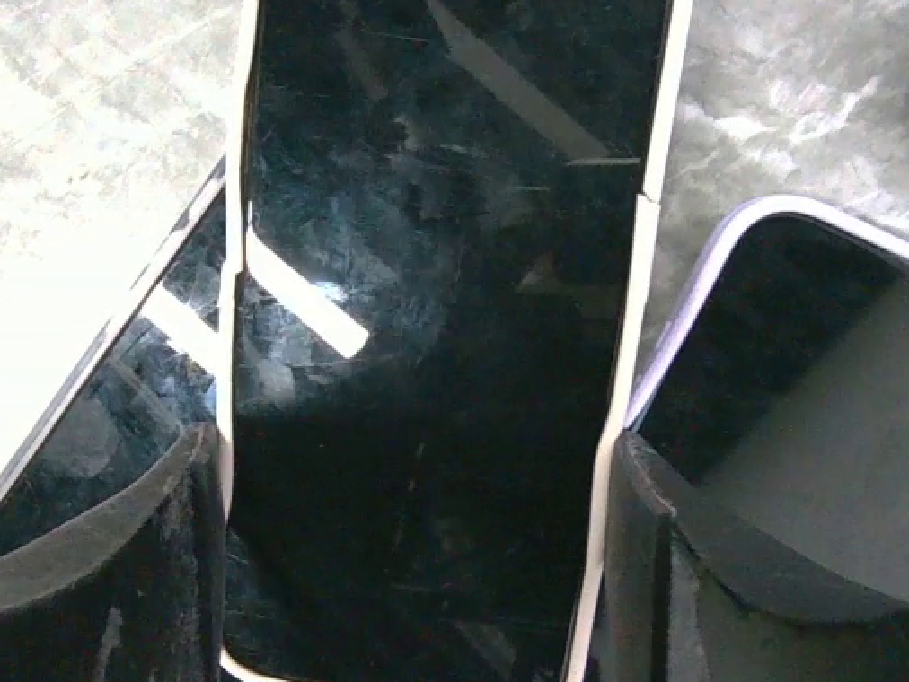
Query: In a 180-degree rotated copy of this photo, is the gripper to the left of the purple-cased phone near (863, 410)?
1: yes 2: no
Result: 2
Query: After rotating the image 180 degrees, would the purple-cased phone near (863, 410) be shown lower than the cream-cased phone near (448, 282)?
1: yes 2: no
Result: 2
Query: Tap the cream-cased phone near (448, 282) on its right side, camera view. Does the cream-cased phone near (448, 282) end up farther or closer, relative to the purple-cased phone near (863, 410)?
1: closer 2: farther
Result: 2
